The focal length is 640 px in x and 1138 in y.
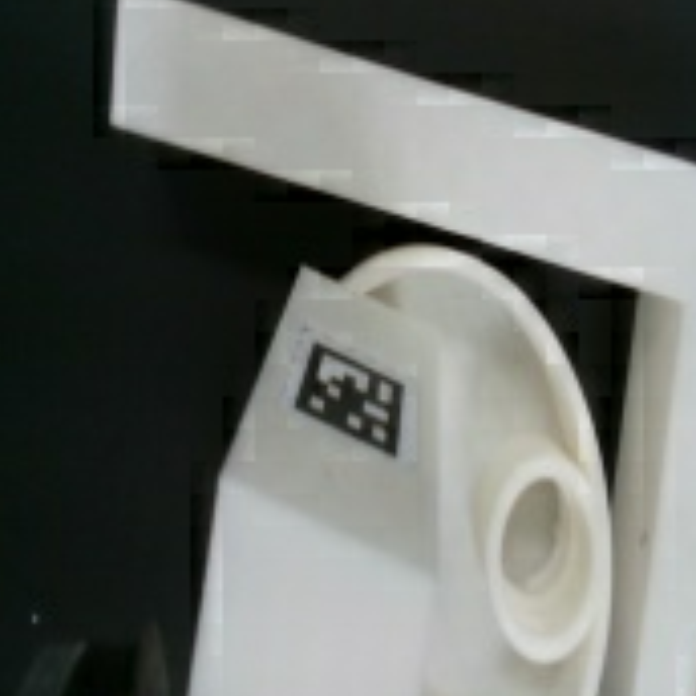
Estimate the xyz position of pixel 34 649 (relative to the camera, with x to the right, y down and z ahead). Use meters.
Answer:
(-0.099, 0.054, 0.210)

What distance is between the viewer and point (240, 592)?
0.099 meters

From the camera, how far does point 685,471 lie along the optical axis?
16.7 cm

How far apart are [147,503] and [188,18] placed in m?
0.088

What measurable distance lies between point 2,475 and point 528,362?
163 mm

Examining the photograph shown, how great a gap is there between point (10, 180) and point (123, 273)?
3.7cm

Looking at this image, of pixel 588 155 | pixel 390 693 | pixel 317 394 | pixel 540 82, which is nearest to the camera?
pixel 390 693

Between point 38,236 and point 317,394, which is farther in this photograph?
point 38,236

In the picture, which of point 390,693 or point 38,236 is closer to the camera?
point 390,693

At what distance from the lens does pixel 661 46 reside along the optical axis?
190 millimetres

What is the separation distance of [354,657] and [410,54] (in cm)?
12.4

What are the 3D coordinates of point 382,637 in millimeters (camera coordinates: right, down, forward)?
(5, 25, 98)

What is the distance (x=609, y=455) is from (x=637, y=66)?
6.8cm

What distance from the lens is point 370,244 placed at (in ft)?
0.648

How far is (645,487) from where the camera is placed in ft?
0.579

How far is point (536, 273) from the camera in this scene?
19.6 centimetres

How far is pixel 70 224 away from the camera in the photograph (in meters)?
0.201

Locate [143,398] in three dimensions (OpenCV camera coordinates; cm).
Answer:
(-6.3, 0.9, 20.4)

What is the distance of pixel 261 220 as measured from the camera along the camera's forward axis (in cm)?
19.9

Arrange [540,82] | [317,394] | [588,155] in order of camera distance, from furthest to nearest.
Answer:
[540,82]
[588,155]
[317,394]

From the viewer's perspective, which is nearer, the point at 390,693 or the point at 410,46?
the point at 390,693

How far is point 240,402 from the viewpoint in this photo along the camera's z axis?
0.202 meters

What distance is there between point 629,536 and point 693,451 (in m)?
0.025
